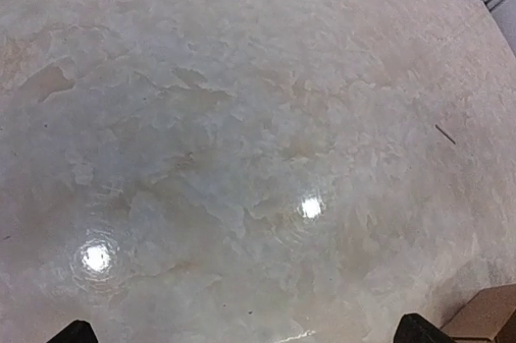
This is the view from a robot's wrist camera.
Holding the lid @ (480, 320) still, which way must the gripper be shifted, left or right as the camera sees it, to end up at the lid?
1: left 2: right
2
If the lid slid straight toward the gripper, which way would it move across this image, left or right?
1: left 2: right
1
If an object at the centre and the box @ (512, 325) were listed from left to right, would the box @ (512, 325) be listed before or after the centre object?
1: after 2: before
1
